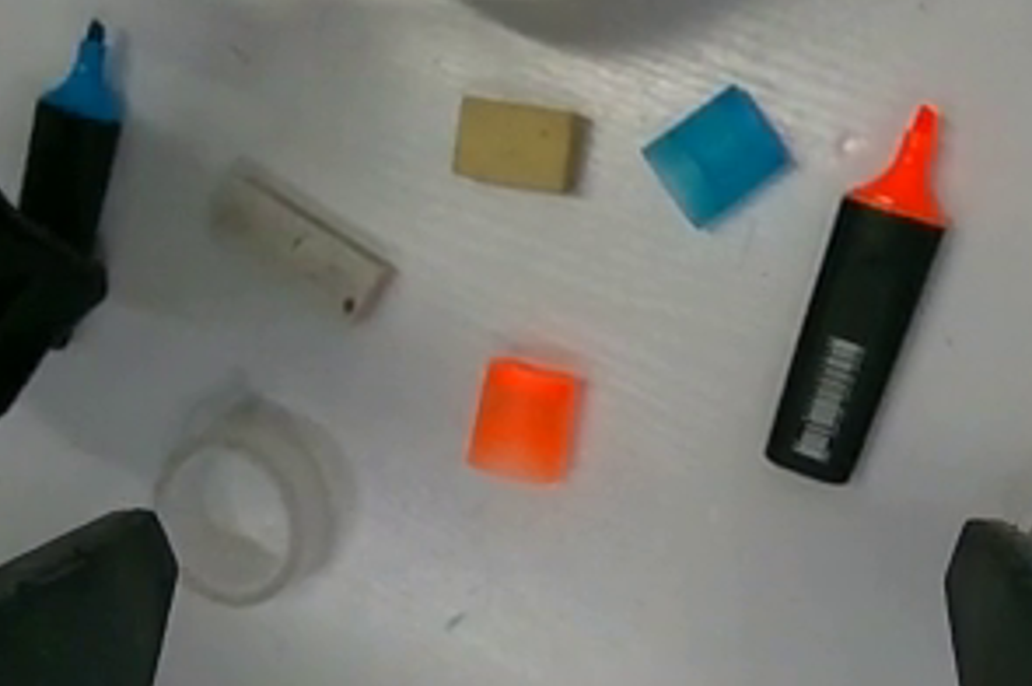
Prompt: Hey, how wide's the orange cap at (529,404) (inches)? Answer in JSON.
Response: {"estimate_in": 1.1}

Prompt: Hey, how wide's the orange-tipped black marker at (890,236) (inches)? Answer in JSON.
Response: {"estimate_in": 1.1}

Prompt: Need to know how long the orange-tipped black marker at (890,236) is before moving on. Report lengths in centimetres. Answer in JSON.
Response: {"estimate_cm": 9.9}

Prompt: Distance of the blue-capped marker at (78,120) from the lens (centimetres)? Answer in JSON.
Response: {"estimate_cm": 39.7}

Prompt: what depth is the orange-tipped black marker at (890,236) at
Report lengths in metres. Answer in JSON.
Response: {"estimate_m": 0.347}

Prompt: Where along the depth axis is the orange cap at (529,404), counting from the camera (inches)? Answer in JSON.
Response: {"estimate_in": 15.1}

